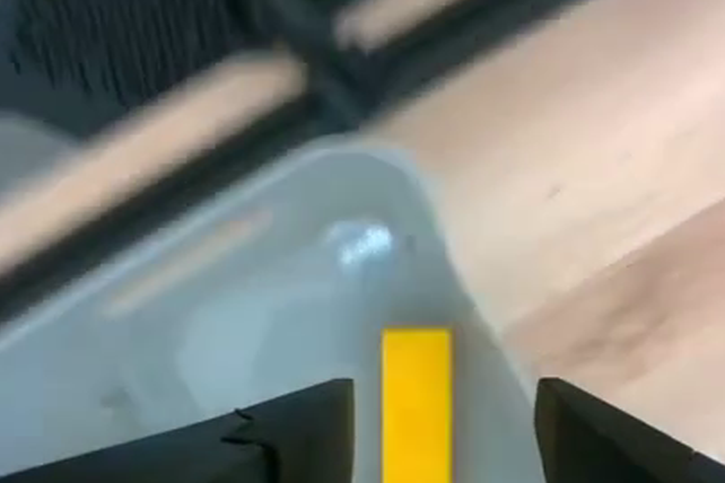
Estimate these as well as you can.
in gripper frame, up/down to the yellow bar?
Approximately 0.055 m down.
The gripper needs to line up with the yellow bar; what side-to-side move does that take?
Just about 0.002 m to the left.
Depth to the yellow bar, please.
The camera is 0.207 m from the yellow bar.
